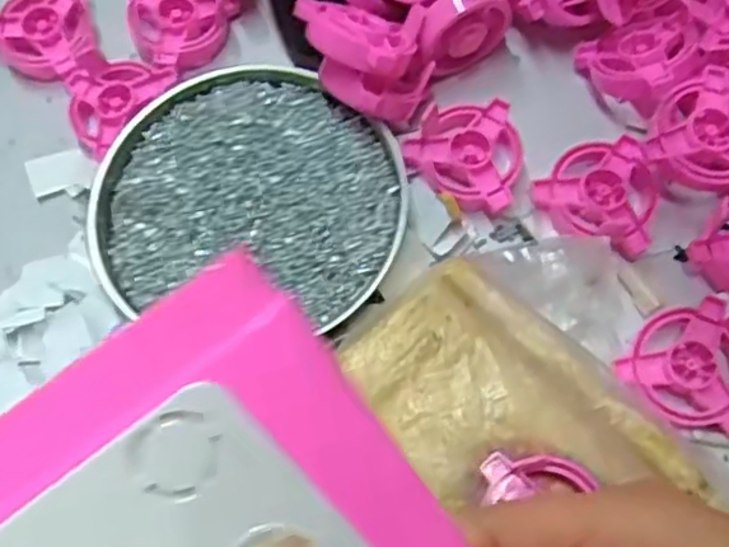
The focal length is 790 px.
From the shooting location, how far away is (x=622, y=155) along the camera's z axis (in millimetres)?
357

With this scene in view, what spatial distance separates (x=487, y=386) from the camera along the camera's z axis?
309mm

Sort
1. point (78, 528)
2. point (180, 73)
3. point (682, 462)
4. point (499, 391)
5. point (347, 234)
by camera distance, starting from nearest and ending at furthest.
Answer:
1. point (78, 528)
2. point (682, 462)
3. point (499, 391)
4. point (347, 234)
5. point (180, 73)

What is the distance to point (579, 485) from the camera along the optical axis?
11.68 inches

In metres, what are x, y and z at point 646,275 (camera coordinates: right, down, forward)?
(0.127, 0.001, 0.352)

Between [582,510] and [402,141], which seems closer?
[582,510]

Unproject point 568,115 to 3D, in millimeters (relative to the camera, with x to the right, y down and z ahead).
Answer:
(99, -77, 384)

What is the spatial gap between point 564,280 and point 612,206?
0.041 metres

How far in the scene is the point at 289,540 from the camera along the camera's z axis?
175mm

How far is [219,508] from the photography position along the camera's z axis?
171 mm

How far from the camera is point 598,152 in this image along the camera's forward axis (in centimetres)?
35.6

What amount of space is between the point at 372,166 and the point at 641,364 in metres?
0.144

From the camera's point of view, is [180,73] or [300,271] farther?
[180,73]

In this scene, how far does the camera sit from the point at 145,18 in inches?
15.76

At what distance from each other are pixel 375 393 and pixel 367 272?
0.175 ft

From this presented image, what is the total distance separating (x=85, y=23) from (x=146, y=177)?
10.0 centimetres

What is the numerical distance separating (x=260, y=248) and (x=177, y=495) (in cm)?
20.2

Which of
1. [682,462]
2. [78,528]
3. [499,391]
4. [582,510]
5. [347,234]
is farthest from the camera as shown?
[347,234]

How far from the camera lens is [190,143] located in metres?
0.372

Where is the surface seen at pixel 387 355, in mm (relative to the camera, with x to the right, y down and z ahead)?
(9, 33, 319)

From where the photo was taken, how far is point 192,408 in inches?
6.68

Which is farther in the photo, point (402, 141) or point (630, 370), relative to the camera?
point (402, 141)

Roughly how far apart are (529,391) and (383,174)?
116 mm
